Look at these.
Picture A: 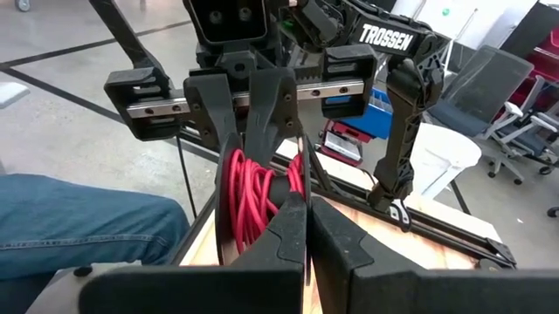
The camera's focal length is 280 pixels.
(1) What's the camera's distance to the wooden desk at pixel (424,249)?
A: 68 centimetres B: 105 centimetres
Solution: A
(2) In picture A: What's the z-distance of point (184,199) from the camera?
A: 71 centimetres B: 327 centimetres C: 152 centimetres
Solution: C
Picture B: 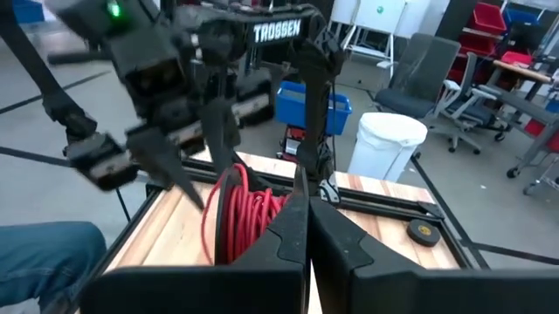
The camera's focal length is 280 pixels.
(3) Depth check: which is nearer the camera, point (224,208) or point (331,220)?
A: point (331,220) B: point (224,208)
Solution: A
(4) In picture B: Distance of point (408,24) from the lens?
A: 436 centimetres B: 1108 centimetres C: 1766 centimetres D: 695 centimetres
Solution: A
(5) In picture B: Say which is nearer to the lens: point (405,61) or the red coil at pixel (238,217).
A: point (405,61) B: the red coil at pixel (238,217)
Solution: B
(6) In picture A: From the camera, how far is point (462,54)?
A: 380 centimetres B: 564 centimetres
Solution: A
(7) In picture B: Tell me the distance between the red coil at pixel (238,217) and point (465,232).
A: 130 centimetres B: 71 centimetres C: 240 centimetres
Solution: C
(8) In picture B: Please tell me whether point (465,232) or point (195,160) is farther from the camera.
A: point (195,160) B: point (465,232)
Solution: B
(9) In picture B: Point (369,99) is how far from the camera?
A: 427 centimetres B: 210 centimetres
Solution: A
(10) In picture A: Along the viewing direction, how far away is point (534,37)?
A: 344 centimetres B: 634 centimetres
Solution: A
